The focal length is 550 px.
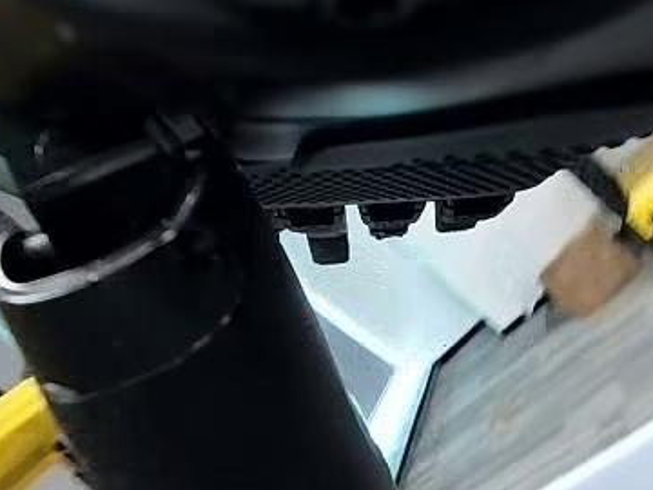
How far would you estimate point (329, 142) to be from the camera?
5.8 cm

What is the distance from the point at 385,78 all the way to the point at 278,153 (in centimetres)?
1.3

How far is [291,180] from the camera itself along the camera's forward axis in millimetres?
69

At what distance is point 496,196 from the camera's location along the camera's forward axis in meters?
0.094

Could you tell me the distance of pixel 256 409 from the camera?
5.5cm

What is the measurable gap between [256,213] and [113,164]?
0.048 ft

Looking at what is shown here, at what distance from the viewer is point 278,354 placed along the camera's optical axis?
0.187ft

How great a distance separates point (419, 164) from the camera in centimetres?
6.9

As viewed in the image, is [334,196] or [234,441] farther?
[334,196]

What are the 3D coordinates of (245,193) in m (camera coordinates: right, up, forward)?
(-0.008, 0.005, 0.058)

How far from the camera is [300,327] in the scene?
60mm

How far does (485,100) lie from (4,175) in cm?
5.0

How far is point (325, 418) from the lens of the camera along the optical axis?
59 millimetres

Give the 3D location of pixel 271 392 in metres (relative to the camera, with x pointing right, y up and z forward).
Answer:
(-0.006, -0.016, 0.056)

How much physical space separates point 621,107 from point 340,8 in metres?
0.030

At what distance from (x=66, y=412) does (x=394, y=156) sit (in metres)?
0.045

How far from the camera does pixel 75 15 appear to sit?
0.158 ft

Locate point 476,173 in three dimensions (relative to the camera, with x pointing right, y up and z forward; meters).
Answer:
(0.020, 0.009, 0.074)

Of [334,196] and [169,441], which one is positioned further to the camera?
[334,196]

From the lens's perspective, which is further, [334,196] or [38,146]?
[334,196]
